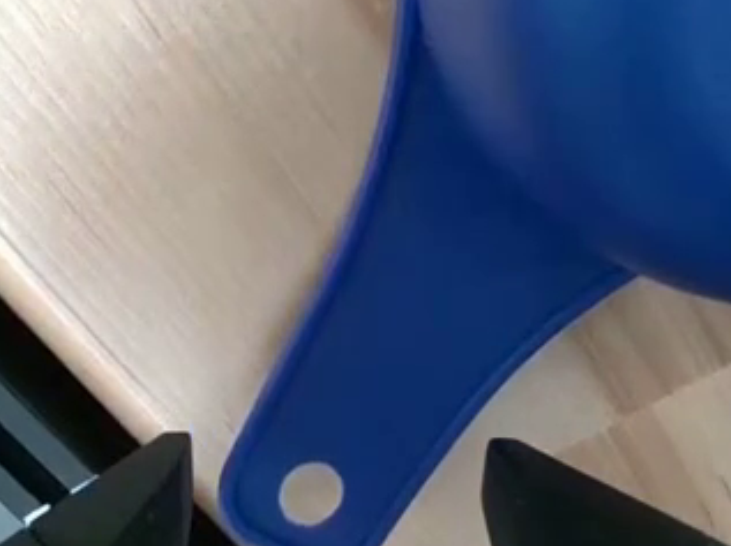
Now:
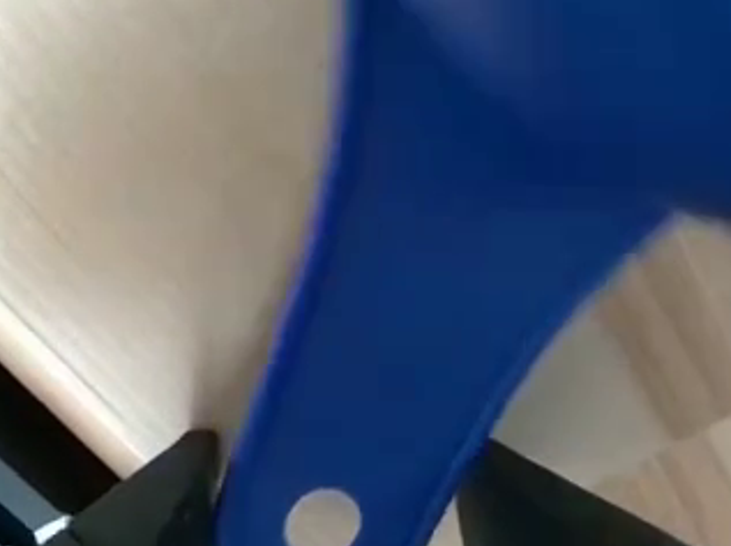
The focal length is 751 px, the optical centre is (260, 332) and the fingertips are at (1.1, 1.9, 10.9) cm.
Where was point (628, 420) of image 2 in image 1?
[582, 397]
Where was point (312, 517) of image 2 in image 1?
[302, 485]
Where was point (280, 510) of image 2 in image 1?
[276, 477]
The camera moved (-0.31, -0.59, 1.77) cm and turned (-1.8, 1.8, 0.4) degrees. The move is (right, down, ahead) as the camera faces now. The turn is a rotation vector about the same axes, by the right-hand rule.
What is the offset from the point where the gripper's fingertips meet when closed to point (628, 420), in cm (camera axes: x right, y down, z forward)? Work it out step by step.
In image 1: (582, 397)
Lens distortion: small
Corrected for the turn = (582, 397) rotated by (1.8, -1.8, -0.4) degrees = (554, 370)
Parallax in x = 554 − 628 = -74 px
Pixels from centre = 554 − 260 = 294 px
Depth = (focal length × move right − pixels from centre × move ahead) / parallax = (751 × (-0.31) − 294 × 1.77) / (-74) = (-232.81 − 520.38) / (-74) = -753.19 / (-74) = 10.2 cm
Right of the camera = (x − centre x) × depth / focal length = (628 − 260) × 10.2 / 751 = 5.0 cm
Down from the camera = (y − centre y) × depth / focal length = (420 − 332) × 10.2 / 751 = 1.2 cm
From the fingertips = (right, down, depth) − fingertips = (5.0, 1.2, 10.2) − (1.1, 1.9, 10.9) = (3.9, -0.7, -0.7) cm
If I closed now, would that point be between the fingertips? maybe
